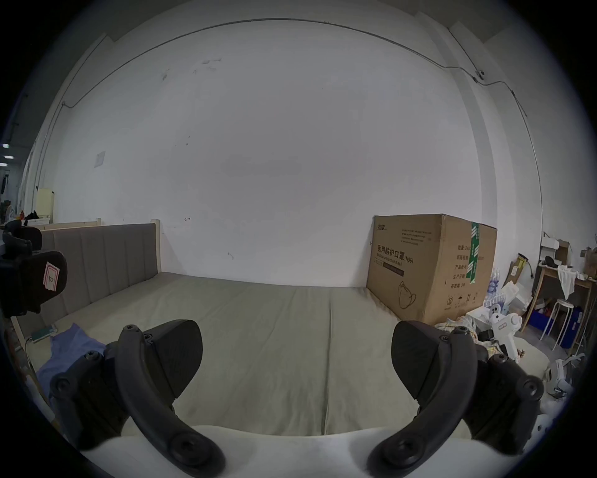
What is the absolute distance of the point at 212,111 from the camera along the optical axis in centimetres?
96.9

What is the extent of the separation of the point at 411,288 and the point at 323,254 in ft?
1.89

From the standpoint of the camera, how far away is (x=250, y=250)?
108.6cm

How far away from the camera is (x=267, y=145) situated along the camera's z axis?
1.02 meters

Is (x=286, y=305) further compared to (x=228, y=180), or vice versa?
(x=228, y=180)

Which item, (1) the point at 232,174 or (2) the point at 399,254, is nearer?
(2) the point at 399,254

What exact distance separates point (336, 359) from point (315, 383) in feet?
0.39

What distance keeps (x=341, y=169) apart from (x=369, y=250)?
568 millimetres

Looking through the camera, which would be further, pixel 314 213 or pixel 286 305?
pixel 314 213

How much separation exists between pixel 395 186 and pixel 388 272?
0.61m

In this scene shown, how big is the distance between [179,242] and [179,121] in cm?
94.7

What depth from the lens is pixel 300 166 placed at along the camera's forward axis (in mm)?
1044

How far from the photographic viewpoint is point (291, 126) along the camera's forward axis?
1010 millimetres

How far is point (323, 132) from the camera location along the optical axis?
1.02 meters

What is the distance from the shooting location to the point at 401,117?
3.306 feet

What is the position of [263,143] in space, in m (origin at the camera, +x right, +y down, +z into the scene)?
(-0.228, -0.618, 1.017)

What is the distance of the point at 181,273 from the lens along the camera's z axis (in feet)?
3.52

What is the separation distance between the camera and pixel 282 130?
101.1cm

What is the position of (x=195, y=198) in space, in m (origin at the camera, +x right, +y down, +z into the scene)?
(-0.687, -0.271, 1.033)

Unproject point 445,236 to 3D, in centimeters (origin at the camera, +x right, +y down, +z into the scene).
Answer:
(55.6, -0.9, 52.1)

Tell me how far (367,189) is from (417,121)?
2.706 feet
